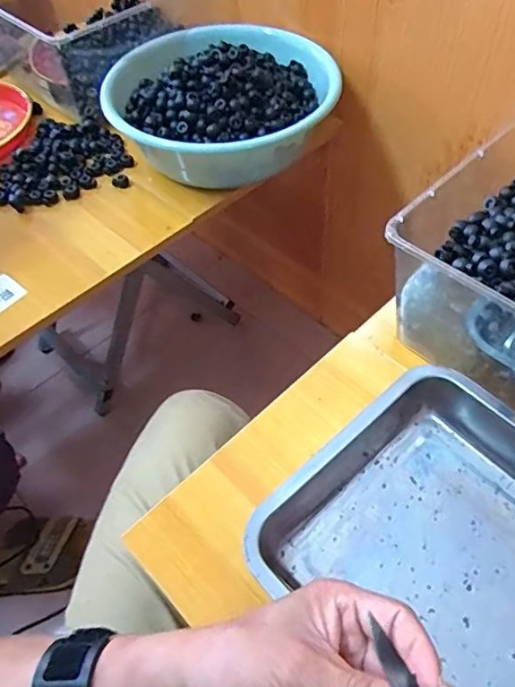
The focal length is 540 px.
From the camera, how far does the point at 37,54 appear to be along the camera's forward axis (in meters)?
0.884

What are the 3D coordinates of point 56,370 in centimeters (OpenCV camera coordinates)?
(-41.9, 5.6, 112.4)

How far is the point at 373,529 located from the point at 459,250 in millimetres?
271

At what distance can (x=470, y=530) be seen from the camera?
42.9 centimetres

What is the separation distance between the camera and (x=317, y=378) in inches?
20.38

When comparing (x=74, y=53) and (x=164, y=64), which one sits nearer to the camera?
(x=164, y=64)

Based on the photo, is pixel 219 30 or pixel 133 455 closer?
pixel 133 455

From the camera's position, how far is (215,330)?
1.241 metres

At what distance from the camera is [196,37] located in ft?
2.435

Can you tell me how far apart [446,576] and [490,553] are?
0.040 m

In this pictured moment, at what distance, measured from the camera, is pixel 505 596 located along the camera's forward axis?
400 mm

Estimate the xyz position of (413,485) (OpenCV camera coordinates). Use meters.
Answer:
(0.132, 0.120, 0.455)

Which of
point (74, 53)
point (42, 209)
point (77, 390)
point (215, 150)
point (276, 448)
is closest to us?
point (276, 448)

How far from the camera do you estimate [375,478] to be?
45.9 centimetres

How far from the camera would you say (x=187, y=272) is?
1198mm

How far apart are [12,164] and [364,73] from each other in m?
0.486

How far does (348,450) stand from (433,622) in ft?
0.451

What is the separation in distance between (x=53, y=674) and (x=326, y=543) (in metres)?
0.215

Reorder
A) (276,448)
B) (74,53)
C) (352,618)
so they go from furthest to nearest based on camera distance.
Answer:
(74,53)
(276,448)
(352,618)

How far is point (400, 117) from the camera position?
0.713 meters

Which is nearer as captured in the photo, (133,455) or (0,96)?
(133,455)

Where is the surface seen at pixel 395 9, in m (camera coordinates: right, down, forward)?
(0.162, -0.393, 0.633)

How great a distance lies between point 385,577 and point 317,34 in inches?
26.36
